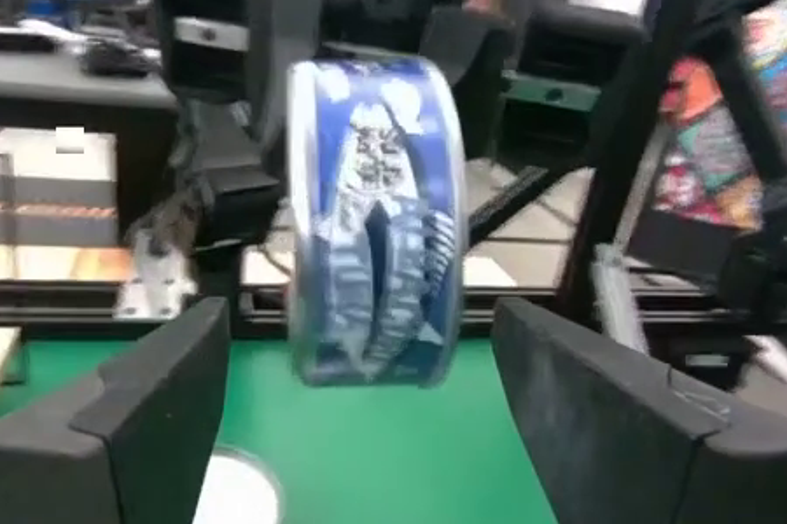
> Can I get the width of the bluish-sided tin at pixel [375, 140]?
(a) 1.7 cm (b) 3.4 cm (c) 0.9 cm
(b)
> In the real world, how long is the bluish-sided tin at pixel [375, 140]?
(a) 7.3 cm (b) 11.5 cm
(a)
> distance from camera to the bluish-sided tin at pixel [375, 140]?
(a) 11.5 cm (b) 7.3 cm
(a)
